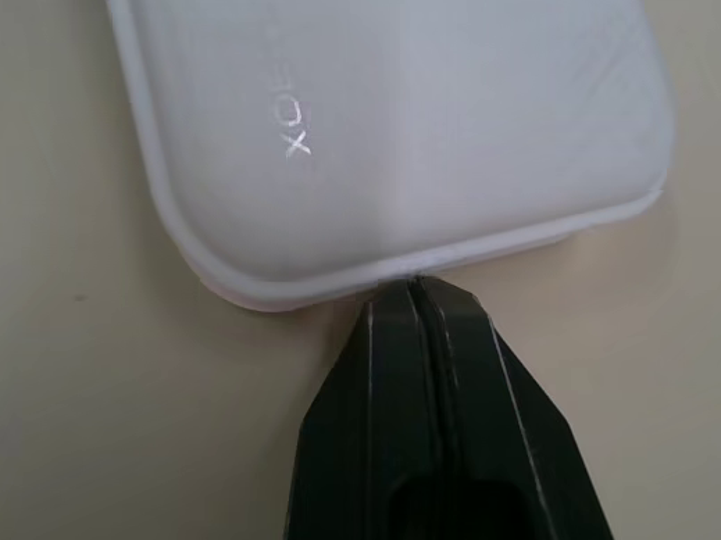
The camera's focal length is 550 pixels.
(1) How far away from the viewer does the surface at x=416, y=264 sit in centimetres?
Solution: 8.5 centimetres
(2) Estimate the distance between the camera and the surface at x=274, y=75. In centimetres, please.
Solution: 8.0 centimetres
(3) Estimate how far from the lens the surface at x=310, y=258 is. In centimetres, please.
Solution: 7.9 centimetres
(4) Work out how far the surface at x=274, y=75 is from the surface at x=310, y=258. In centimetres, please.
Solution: 2.8 centimetres
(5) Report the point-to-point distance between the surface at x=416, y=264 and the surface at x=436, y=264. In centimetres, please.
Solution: 0.4 centimetres
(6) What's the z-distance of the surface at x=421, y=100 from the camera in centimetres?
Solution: 8.7 centimetres
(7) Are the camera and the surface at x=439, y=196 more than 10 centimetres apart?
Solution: No
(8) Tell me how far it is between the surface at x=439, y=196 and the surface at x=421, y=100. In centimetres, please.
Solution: 1.6 centimetres
